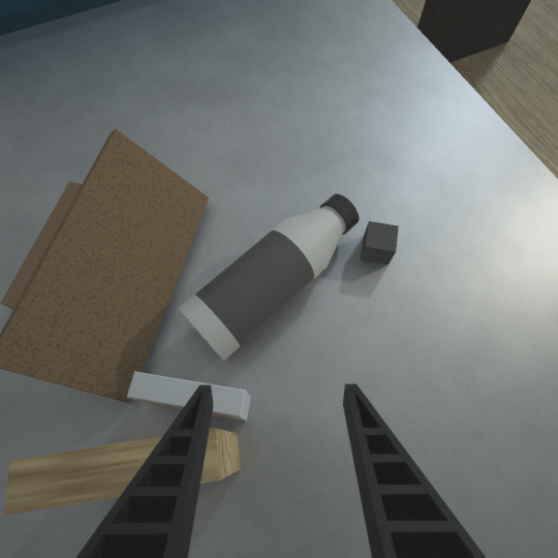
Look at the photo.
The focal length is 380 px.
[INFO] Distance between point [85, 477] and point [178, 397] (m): 0.07 m
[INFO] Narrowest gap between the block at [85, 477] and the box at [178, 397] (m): 0.01 m
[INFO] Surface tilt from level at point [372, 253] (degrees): 90°
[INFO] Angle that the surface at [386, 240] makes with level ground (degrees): 0°
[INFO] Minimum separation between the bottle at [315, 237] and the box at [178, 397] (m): 0.02 m
